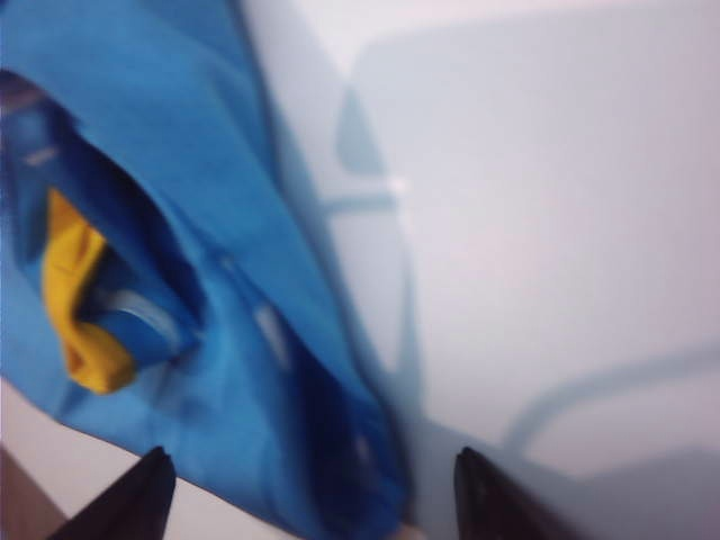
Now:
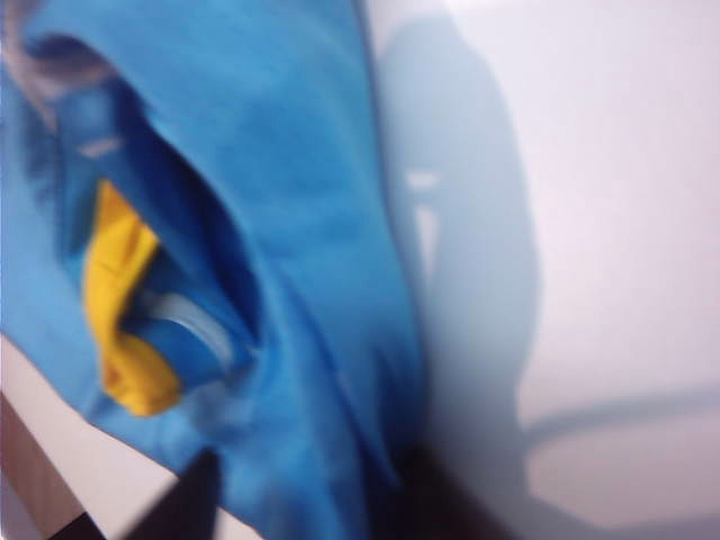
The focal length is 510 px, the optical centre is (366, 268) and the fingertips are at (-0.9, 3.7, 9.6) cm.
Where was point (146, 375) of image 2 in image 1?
[103, 355]
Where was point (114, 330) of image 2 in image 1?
[71, 319]
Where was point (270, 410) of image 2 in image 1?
[221, 386]
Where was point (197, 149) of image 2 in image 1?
[118, 146]
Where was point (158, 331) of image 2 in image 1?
[111, 319]
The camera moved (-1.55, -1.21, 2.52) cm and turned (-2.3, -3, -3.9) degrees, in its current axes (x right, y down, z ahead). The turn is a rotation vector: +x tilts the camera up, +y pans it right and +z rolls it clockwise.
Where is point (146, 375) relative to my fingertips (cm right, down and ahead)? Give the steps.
In image 1: (103, 355)
Lens distortion: small
With the camera's turn undone = (103, 355) rotated by (2.3, 3, 3.9) degrees = (133, 316)
Shift in y = 316 − 375 = -59 px
Pixels from centre = 316 − 268 = 48 px
Depth = (focal length × move down − pixels from centre × move ahead) ÷ shift = (510 × (-1.21) − 48 × 2.52) ÷ (-59) = (-617.1 − 120.96) ÷ (-59) = -738.06 ÷ (-59) = 12.5 cm
Right of the camera = (x − centre x) × depth ÷ focal length = (146 − 366) × 12.5 ÷ 510 = -5.4 cm
Down from the camera = (y − centre y) × depth ÷ focal length = (375 − 268) × 12.5 ÷ 510 = 2.6 cm
From the fingertips = (right, down, depth) − fingertips = (-5.4, 2.6, 12.5) − (-0.9, 3.7, 9.6) = (-4.5, -1.1, 2.9) cm
Between the fingers? no
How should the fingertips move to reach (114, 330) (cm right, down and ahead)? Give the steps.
In image 1: (71, 319)
Lens distortion: small
With the camera's turn undone = (71, 319) rotated by (2.3, 3, 3.9) degrees = (104, 279)
Shift in y = 279 − 330 = -51 px
Pixels from centre = 279 − 268 = 11 px
Depth = (focal length × move down − pixels from centre × move ahead) ÷ shift = (510 × (-1.21) − 11 × 2.52) ÷ (-51) = (-617.1 − 27.72) ÷ (-51) = -644.82 ÷ (-51) = 12.6 cm
Right of the camera = (x − centre x) × depth ÷ focal length = (114 − 366) × 12.6 ÷ 510 = -6.2 cm
Down from the camera = (y − centre y) × depth ÷ focal length = (330 − 268) × 12.6 ÷ 510 = 1.5 cm
From the fingertips = (right, down, depth) − fingertips = (-6.2, 1.5, 12.6) − (-0.9, 3.7, 9.6) = (-5.3, -2.2, 3.0) cm
Between the fingers? no
